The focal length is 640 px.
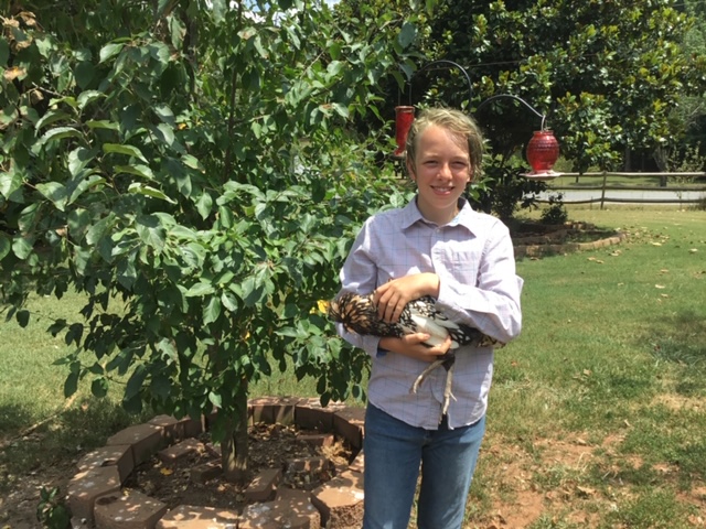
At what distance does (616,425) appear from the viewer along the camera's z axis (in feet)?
13.5

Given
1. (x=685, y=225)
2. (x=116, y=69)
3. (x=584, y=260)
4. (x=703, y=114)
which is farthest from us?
(x=703, y=114)

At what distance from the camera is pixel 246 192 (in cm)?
268

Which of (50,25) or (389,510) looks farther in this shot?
(50,25)

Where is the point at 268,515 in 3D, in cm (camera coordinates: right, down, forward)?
(-37, 109, 278)

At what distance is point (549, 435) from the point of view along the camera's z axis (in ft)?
13.2

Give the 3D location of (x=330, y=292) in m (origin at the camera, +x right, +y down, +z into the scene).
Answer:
(-0.10, 0.12, 2.83)

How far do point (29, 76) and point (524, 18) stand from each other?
10.1 m

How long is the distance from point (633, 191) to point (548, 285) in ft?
57.8

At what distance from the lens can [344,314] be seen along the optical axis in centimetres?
195

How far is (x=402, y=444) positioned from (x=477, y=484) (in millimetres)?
1740

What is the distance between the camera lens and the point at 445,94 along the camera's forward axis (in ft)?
35.8

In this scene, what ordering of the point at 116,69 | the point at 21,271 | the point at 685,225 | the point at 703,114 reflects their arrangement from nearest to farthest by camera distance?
1. the point at 116,69
2. the point at 21,271
3. the point at 685,225
4. the point at 703,114

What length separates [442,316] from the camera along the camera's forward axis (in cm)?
185

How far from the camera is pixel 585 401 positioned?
4.48 m

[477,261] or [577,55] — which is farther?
[577,55]

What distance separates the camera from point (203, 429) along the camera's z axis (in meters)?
3.93

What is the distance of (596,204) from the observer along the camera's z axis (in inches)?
802

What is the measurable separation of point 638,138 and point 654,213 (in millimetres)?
7154

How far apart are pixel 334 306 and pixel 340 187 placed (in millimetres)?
1024

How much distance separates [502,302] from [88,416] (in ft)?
11.7

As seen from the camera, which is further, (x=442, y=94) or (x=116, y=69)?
(x=442, y=94)

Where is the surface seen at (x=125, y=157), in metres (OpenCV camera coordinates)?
(-0.83, -0.39, 2.34)
